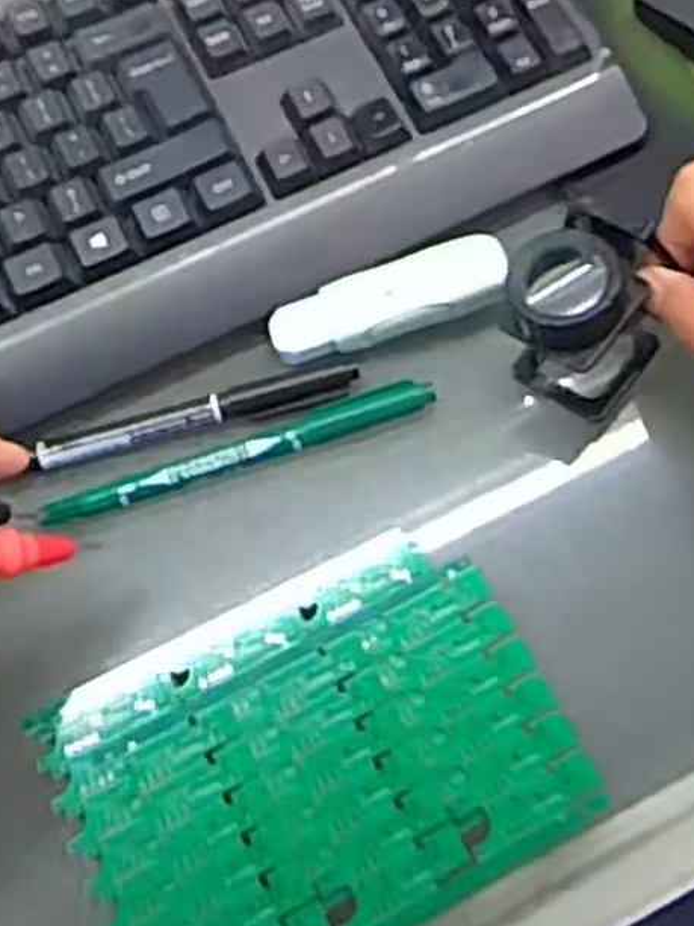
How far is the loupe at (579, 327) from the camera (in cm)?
40.9
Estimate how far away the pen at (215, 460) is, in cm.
41.3
